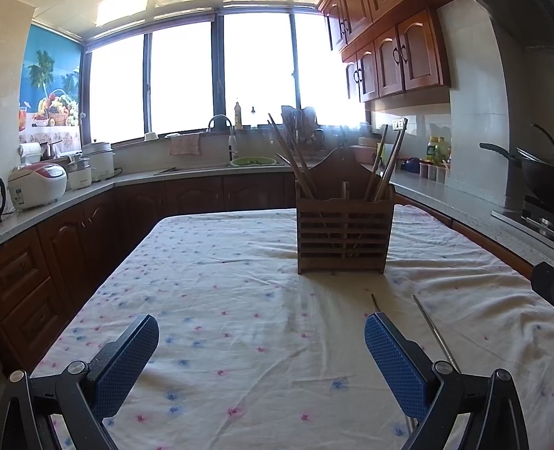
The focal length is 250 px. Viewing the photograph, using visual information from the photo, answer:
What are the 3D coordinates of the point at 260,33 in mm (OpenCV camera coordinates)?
(-112, -1710, 1760)

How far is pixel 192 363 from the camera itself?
0.204 meters

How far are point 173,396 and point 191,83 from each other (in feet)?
7.427

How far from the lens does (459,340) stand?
0.688 ft

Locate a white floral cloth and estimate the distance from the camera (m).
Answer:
(231,301), 0.306 m

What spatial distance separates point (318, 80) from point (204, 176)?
138.8 cm

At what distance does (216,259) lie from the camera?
42.4 cm

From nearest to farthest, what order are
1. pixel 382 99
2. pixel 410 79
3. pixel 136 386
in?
pixel 136 386 < pixel 410 79 < pixel 382 99

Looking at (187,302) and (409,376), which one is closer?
(409,376)

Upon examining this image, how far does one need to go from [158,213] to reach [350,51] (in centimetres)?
178.5

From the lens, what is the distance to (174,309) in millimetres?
284

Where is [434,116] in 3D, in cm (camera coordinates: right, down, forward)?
(96.0, -67.1, 120.5)

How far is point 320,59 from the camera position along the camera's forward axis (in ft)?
6.181

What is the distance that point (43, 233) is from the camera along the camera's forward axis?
2.277 feet

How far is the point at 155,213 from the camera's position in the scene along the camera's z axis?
140.7 cm

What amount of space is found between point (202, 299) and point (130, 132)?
2192 millimetres

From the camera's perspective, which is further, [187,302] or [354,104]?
[354,104]

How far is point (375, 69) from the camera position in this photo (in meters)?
1.303

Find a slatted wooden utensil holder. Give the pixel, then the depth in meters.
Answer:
(343,236), 0.358 meters
